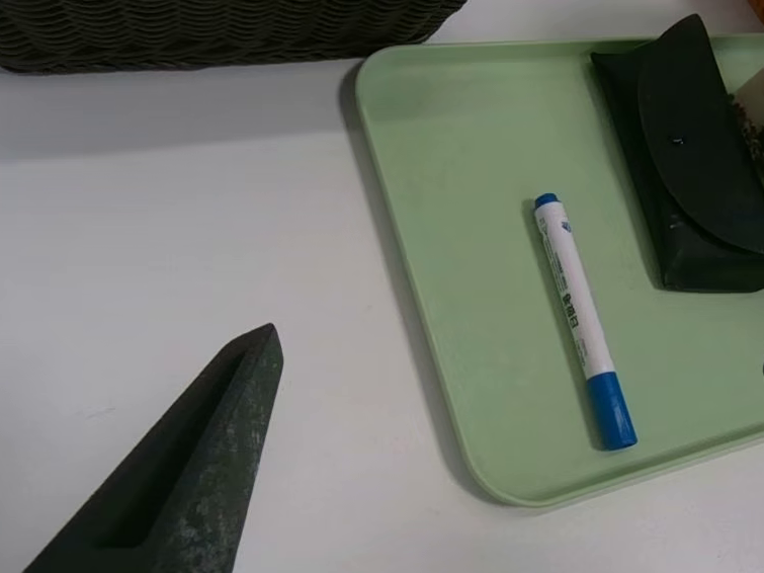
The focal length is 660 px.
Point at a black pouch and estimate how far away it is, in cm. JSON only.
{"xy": [707, 209], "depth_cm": 36.4}
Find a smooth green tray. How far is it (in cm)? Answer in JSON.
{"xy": [487, 128], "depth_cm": 38.3}
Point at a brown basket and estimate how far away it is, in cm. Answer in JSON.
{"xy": [41, 36], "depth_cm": 29.4}
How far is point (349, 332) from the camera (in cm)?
32.1
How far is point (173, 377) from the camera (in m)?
0.293
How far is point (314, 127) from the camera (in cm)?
35.6
